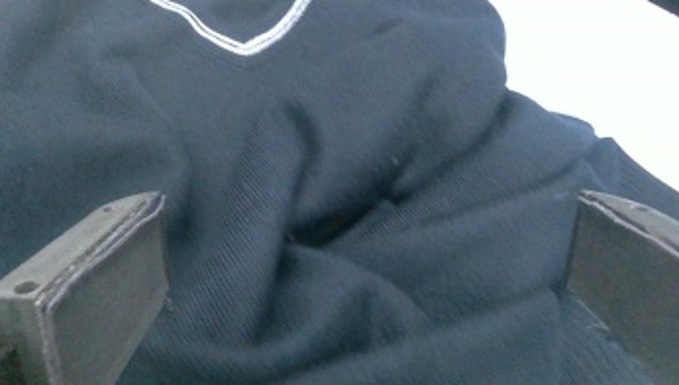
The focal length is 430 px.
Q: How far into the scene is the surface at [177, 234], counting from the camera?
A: 0.185m
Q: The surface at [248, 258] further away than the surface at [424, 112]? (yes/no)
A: No
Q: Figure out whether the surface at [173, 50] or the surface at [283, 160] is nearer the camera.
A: The surface at [283, 160]
